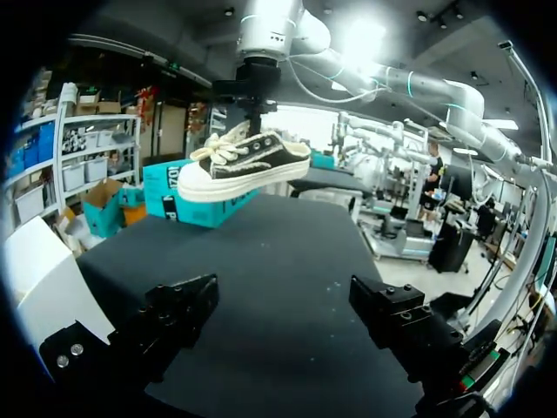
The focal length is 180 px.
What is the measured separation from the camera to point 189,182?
10.48 inches

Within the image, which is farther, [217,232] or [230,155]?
[217,232]

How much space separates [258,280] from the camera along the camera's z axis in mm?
305

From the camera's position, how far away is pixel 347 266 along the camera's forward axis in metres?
0.370

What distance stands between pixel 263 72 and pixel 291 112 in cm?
570.4

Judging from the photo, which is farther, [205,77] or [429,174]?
[205,77]

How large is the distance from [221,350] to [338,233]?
443 millimetres

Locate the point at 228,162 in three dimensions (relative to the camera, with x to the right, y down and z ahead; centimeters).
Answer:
(-9.2, -8.4, 27.1)

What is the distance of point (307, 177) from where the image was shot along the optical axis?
158.9 cm

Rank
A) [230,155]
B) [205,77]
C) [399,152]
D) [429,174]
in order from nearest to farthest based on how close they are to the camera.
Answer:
[230,155], [399,152], [429,174], [205,77]

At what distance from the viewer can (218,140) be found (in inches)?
11.29

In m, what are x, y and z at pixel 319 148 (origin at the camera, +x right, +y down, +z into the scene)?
(1.016, -2.062, 5.321)

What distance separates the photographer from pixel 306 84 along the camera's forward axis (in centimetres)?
453.2

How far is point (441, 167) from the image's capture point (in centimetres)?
168.9

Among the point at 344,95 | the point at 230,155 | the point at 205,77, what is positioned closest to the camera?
the point at 230,155

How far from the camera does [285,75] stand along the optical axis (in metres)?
4.187

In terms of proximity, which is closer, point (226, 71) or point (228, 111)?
point (228, 111)

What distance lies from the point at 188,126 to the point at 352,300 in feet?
14.224

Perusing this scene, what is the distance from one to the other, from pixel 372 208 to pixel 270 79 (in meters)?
3.289

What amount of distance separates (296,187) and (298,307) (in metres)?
1.218

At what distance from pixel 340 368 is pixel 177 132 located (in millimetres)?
4120

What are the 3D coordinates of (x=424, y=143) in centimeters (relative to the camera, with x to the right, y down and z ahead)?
(161.6, -85.2, 158.9)

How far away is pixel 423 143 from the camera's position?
5.237ft
